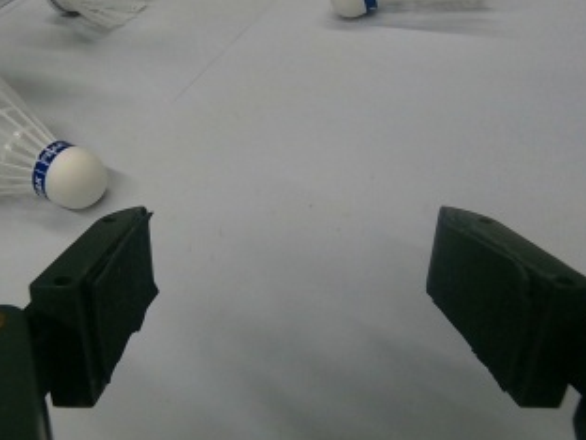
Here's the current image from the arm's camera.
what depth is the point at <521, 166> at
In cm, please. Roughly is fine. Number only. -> 16
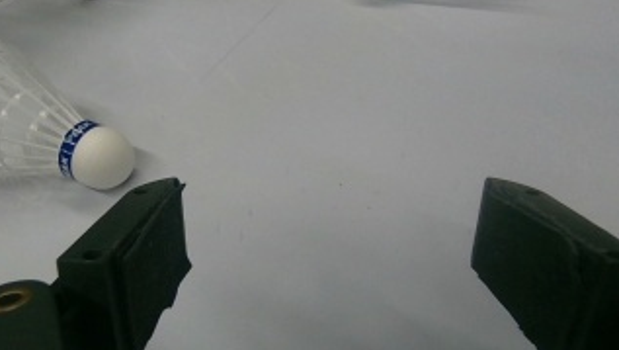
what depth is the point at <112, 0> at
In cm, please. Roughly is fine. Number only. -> 31
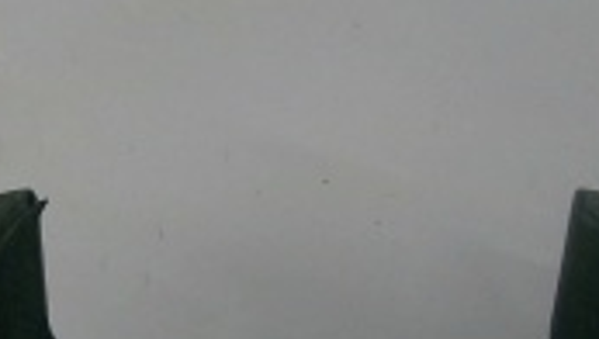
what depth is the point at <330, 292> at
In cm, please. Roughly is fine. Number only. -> 14
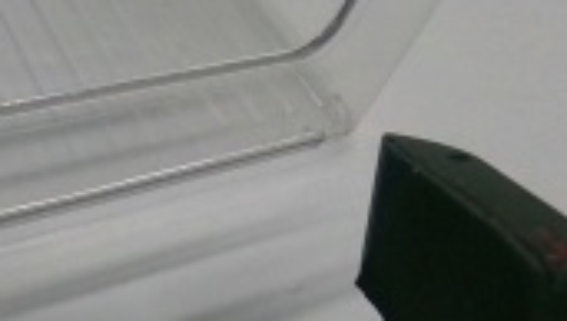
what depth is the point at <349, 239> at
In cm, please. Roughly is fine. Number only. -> 19
